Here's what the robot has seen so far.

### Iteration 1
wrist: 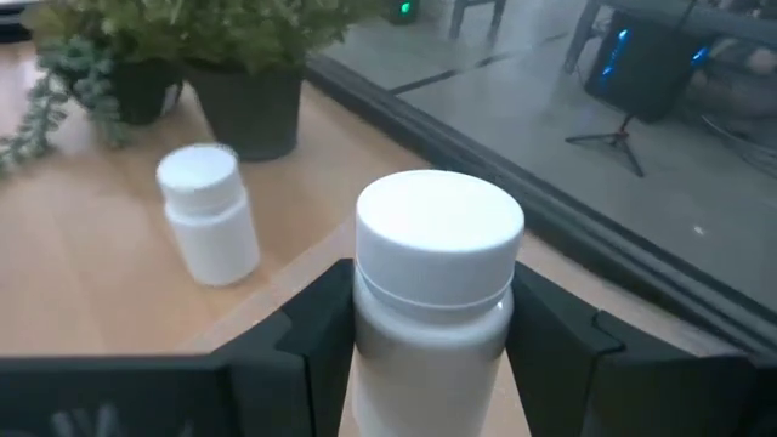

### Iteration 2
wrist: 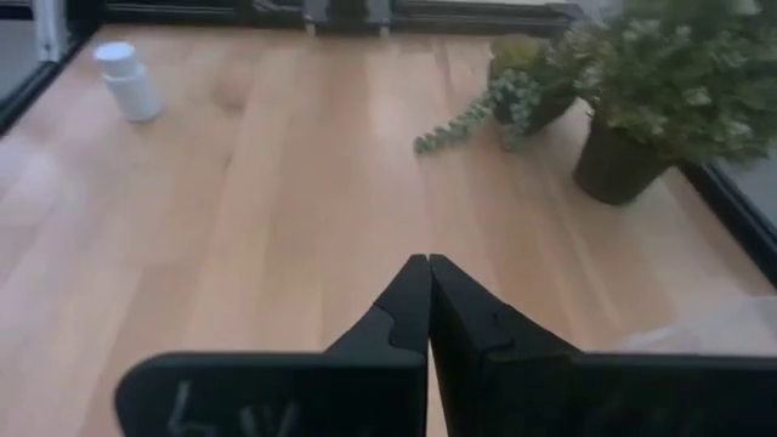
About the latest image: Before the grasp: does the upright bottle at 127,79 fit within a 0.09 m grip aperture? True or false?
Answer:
true
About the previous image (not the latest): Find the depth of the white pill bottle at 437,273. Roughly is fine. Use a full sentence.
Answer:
The z-distance from the camera to the white pill bottle at 437,273 is 0.08 m.
